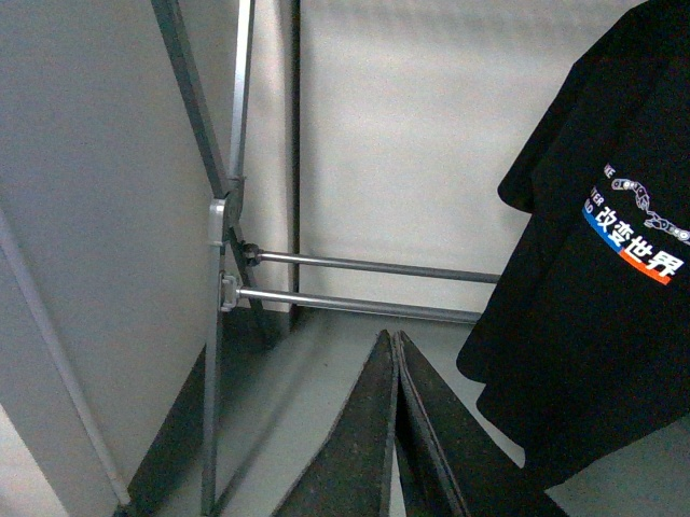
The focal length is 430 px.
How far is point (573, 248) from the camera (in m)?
0.636
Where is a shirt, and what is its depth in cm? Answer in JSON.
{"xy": [604, 249], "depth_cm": 58.7}
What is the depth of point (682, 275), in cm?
49.2
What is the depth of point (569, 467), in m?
0.619
